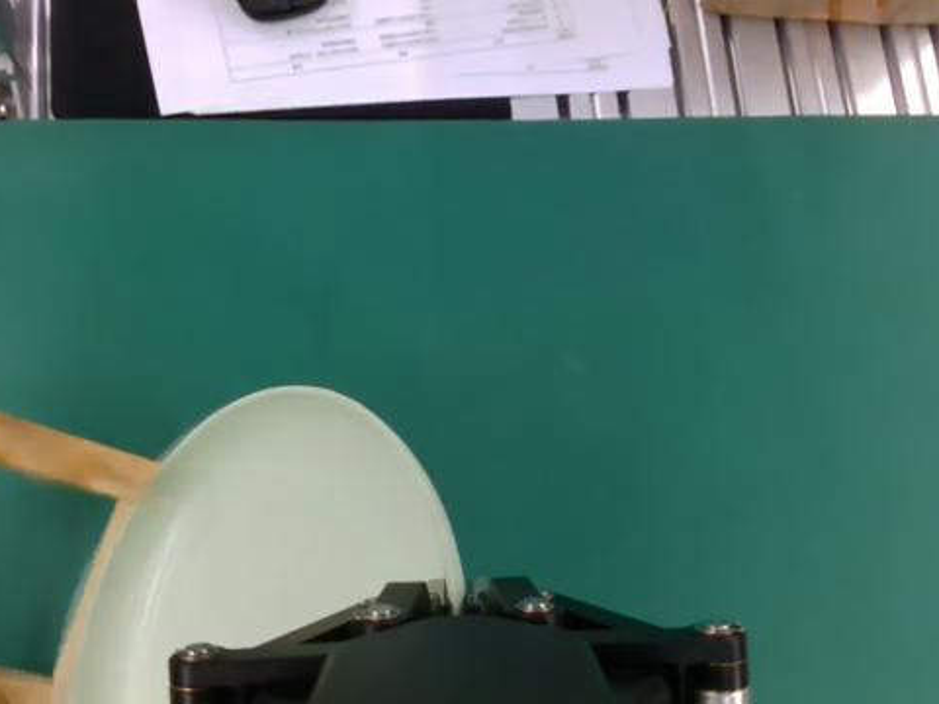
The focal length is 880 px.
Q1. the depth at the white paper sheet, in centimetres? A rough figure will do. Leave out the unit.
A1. 50

